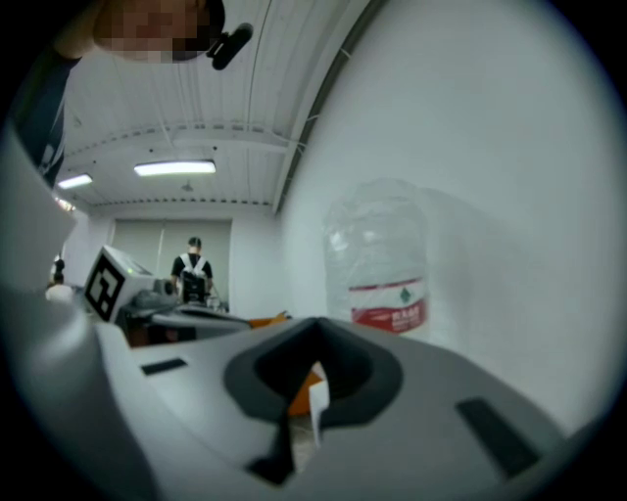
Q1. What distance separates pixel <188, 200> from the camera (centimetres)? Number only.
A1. 258.0

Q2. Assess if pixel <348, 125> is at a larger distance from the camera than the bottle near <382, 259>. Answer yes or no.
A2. Yes.

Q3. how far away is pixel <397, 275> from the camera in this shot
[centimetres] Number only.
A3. 24.9

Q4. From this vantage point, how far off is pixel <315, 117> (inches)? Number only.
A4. 48.3

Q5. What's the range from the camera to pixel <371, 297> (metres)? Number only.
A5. 0.249

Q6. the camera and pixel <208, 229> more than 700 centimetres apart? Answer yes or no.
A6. No.

